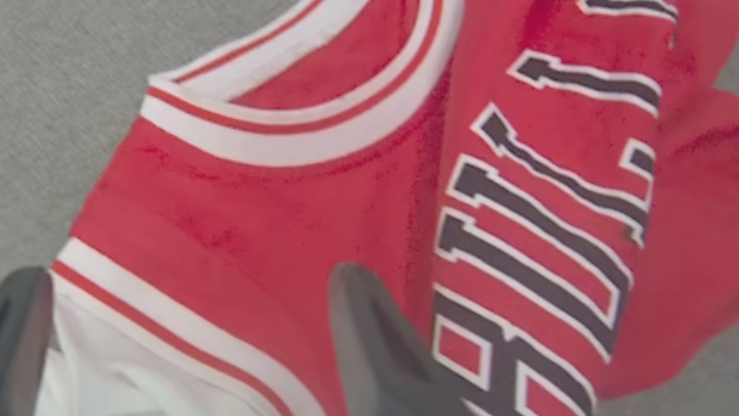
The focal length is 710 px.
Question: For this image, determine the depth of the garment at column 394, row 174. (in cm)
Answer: ~24.5 cm.

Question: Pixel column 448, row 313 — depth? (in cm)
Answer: ~19.1 cm.

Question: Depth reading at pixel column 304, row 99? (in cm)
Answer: ~25.7 cm.

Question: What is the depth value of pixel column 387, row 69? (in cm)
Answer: ~25.6 cm.

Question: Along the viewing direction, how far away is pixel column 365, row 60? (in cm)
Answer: ~26.7 cm.

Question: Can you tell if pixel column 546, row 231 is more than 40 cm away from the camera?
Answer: No.

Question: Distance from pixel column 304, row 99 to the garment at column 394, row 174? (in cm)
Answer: ~4.4 cm.

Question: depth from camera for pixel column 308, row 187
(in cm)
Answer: ~23.9 cm.

